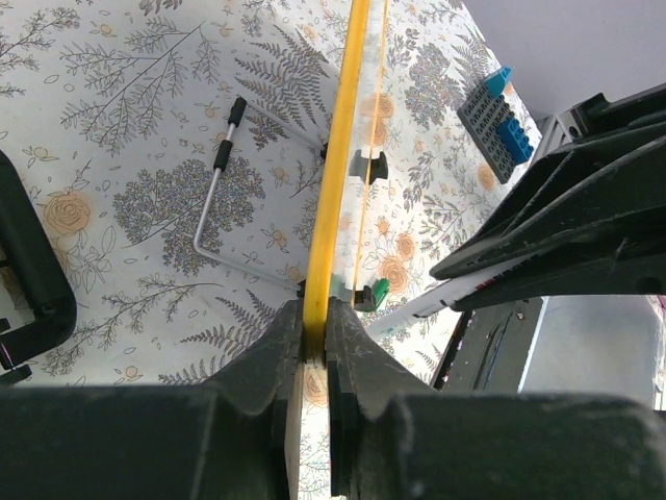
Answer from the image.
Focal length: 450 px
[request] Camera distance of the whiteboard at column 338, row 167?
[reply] 13 centimeters.
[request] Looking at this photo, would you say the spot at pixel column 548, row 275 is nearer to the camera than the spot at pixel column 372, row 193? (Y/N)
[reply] Y
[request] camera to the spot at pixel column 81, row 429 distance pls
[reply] Close to 3 centimeters.
